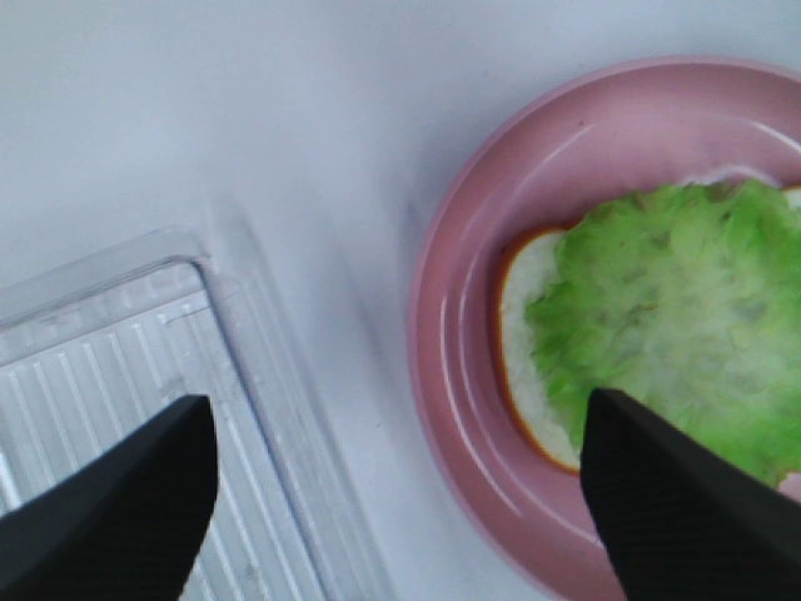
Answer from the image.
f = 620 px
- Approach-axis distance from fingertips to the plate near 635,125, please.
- 14.5 centimeters or so.
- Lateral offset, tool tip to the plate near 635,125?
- It's 9.5 centimeters right.
